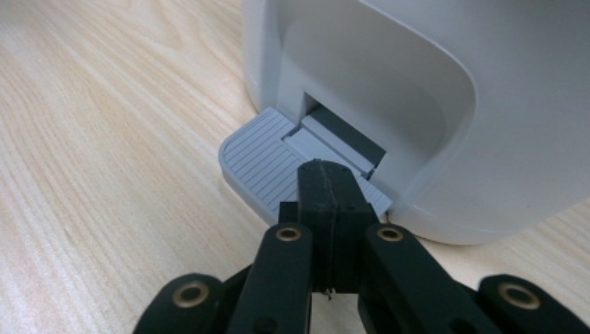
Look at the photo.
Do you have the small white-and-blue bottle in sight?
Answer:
Nope.
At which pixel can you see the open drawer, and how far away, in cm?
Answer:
I don't see any open drawer in this image.
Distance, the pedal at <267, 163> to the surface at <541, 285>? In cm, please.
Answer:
~12.2 cm
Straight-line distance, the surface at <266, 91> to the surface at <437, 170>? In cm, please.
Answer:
Around 7.7 cm.
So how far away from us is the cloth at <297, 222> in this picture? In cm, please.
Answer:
The camera can't see the cloth from here.
